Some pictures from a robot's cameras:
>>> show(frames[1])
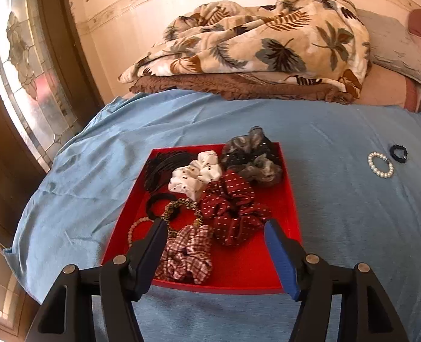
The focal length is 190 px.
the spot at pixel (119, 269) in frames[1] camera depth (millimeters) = 67
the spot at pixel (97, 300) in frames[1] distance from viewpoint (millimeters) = 165
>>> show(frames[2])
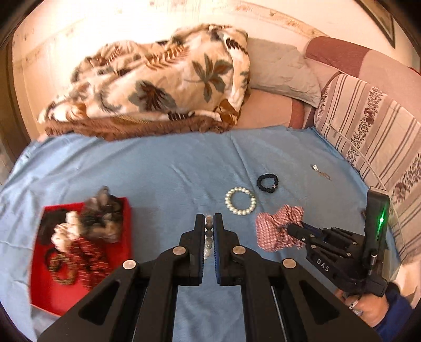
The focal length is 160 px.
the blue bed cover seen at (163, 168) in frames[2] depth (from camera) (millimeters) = 394
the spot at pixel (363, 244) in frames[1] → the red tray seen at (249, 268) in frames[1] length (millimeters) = 164
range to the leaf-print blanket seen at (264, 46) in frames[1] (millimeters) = 417
